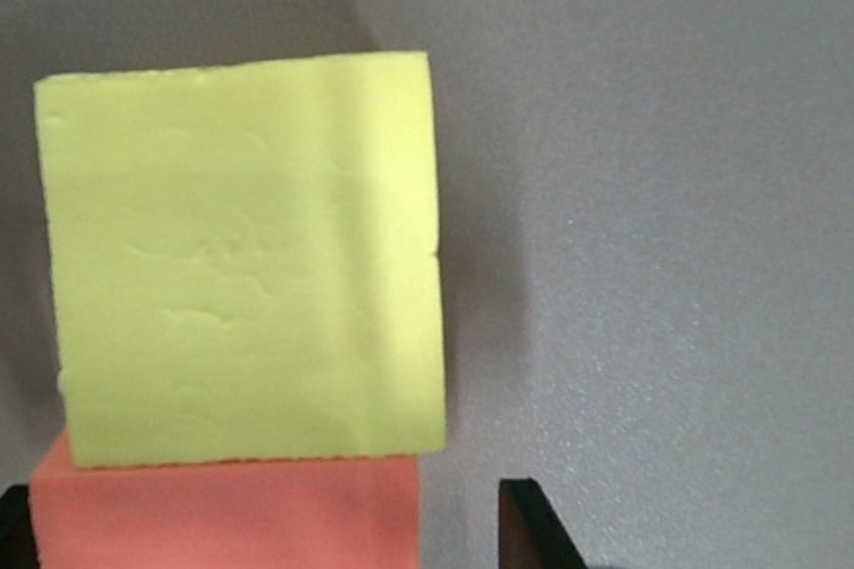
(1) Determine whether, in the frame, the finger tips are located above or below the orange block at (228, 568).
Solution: above
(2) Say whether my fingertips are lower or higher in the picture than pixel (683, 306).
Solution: lower
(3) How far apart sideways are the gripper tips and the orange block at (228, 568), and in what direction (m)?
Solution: left 0.006 m
